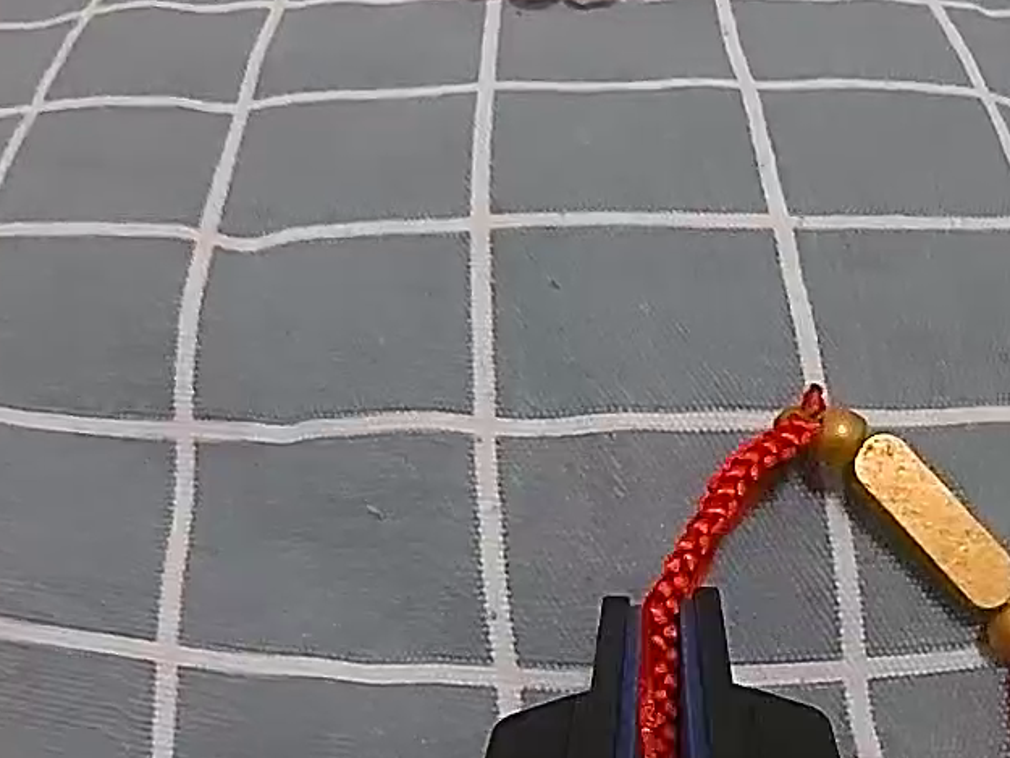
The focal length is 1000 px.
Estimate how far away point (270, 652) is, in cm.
12.6
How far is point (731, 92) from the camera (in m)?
0.183
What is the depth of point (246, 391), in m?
0.144
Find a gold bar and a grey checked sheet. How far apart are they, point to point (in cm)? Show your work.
Gold bar: pixel (889, 474), depth ≈ 13.3 cm
Grey checked sheet: pixel (243, 335), depth ≈ 14.9 cm
Offset across the image ≈ 9.9 cm
Depth offset = 14.9 - 13.3 = 1.6 cm
Straight-line distance = √(offset across the image² + depth offset²) = √(9.9² + 1.6²) = 10.0 cm
